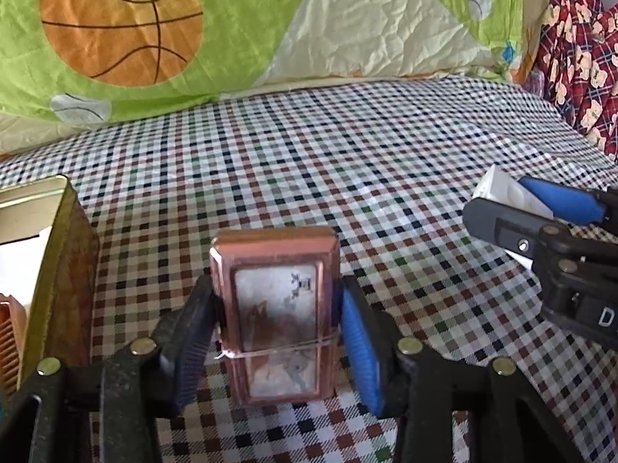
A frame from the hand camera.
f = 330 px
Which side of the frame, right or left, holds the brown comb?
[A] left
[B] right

[A] left

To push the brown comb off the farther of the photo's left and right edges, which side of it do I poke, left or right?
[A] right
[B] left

[B] left

